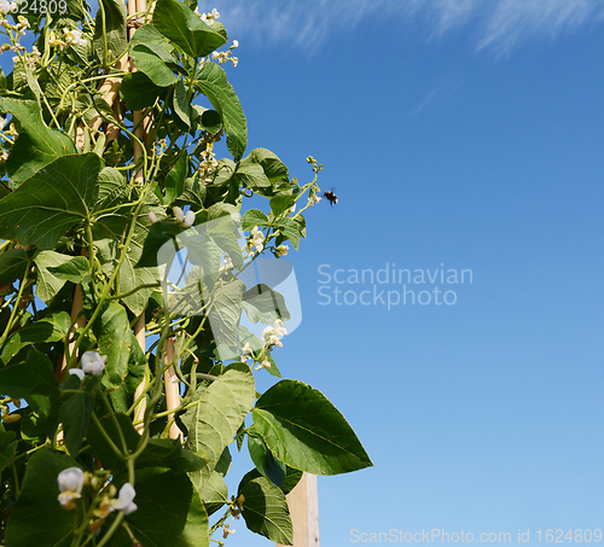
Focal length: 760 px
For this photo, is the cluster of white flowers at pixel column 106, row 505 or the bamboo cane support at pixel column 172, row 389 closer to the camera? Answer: the cluster of white flowers
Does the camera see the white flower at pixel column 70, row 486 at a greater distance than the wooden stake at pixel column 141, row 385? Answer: no
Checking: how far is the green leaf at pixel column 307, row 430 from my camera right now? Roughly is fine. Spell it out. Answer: seven hundred twenty-four millimetres
